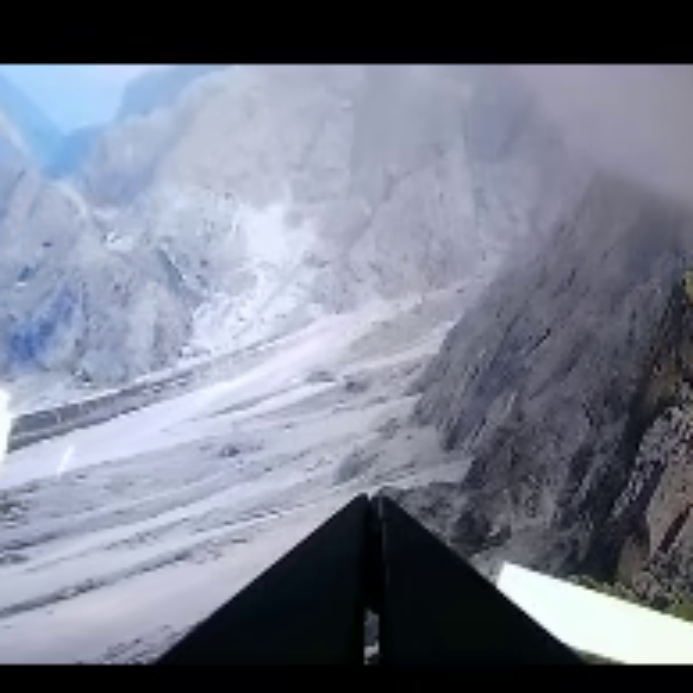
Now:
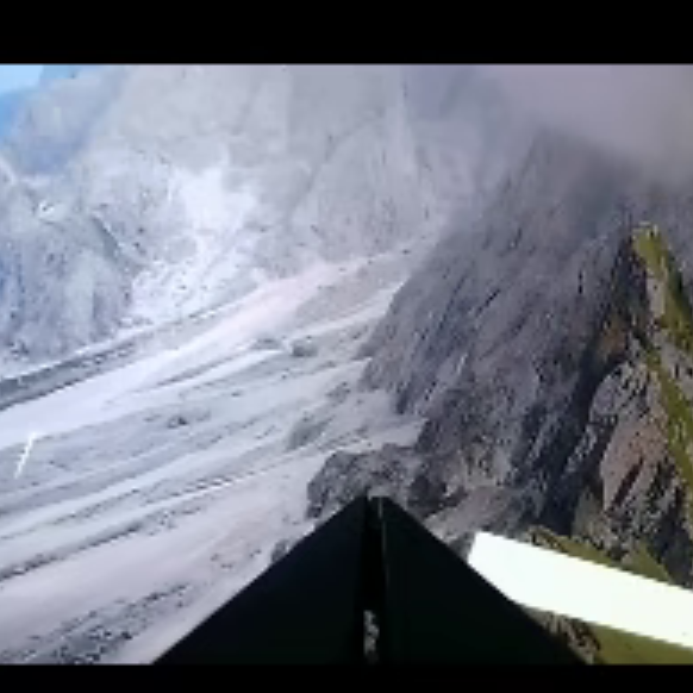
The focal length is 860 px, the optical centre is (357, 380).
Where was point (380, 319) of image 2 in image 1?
[433, 356]
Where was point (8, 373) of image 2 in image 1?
[71, 398]
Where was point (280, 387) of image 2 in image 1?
[332, 420]
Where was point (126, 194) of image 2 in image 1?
[191, 228]
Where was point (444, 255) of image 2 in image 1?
[498, 295]
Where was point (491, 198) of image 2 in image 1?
[546, 239]
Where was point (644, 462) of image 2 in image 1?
[691, 509]
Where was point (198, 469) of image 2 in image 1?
[248, 500]
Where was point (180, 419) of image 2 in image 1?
[233, 449]
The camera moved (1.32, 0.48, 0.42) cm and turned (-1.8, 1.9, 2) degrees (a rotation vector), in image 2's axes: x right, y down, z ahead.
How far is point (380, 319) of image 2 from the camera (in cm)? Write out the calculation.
Match in image 1: (433, 356)
Lens distortion: small
With the camera's turn undone = (433, 356) rotated by (1.8, -1.9, -2) degrees = (403, 327)
Shift in x = 403 − 380 = 23 px
Pixels from centre = 403 − 357 = 46 px
Depth = (focal length × move right − pixels from centre × move ahead) ÷ shift = (860 × 1.32 − 46 × 0.42) ÷ 23 = (1135.2 − 19.32) ÷ 23 = 1115.88 ÷ 23 = 48.5 cm
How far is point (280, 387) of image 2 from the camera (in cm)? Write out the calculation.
Match in image 1: (332, 420)
Lens distortion: small
With the camera's turn undone = (332, 420) rotated by (1.8, -1.9, -2) degrees = (304, 394)
Shift in x = 304 − 280 = 24 px
Pixels from centre = 304 − 357 = -53 px
Depth = (focal length × move right − pixels from centre × move ahead) ÷ shift = (860 × 1.32 − (-53) × 0.42) ÷ 24 = (1135.2 − (-22.26)) ÷ 24 = 1157.46 ÷ 24 = 48.2 cm
